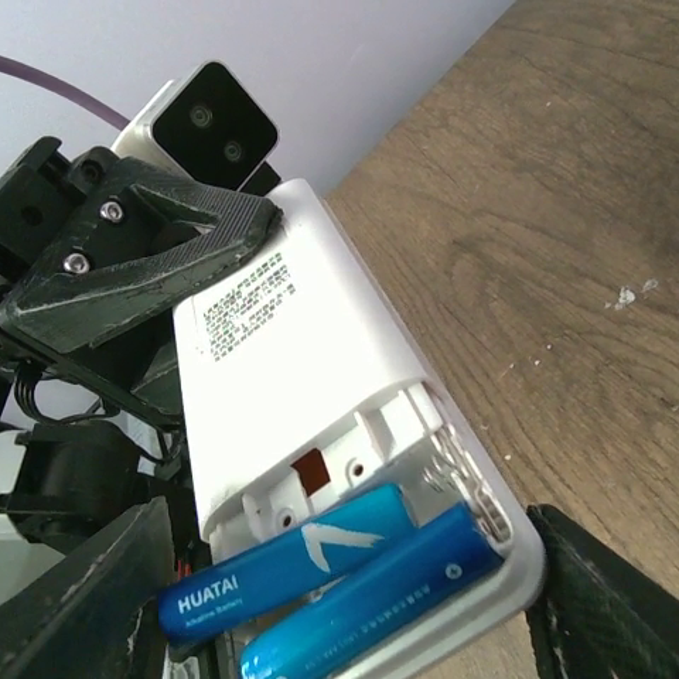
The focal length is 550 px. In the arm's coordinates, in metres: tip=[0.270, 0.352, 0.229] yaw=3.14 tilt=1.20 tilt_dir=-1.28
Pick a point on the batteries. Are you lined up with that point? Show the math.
Batteries: pixel (376, 601)
Where the gripper would land if lowered straight down: (368, 538)
Error right in the image ≈ 0.008 m
Error up in the image ≈ -0.013 m
Image right, in the arm's axes = (cos(yaw), sin(yaw)) = (cos(3.14), sin(3.14)) = (-1.000, 0.002)
Image up, in the arm's axes = (-sin(yaw), cos(yaw)) = (-0.002, -1.000)
Move = error right × image right + error up × image up = 0.008 × (-1.000, 0.002) + (-0.013) × (-0.002, -1.000) = (-0.008, 0.013) m
Target = tip + move = (0.270, 0.352) + (-0.008, 0.013) = (0.262, 0.365) m
Distance to move = √((-0.008)² + 0.013²) = 0.015 m
Lined up (within 0.02 m)? 0.015 < 0.02, so yes
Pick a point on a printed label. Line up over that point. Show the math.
Printed label: pixel (242, 304)
Where the gripper would land if lowered straight down: (368, 538)
Error right in the image ≈ -0.026 m
Error up in the image ≈ 0.056 m
Image right, in the arm's axes = (cos(yaw), sin(yaw)) = (cos(3.14), sin(3.14)) = (-1.000, 0.002)
Image up, in the arm's axes = (-sin(yaw), cos(yaw)) = (-0.002, -1.000)
Move = error right × image right + error up × image up = -0.026 × (-1.000, 0.002) + 0.056 × (-0.002, -1.000) = (0.026, -0.056) m
Target = tip + move = (0.270, 0.352) + (0.026, -0.056) = (0.296, 0.296) m
Distance to move = √(0.026² + (-0.056)²) = 0.062 m
Lined up already (within 0.02 m)? 0.062 ≥ 0.02, so no
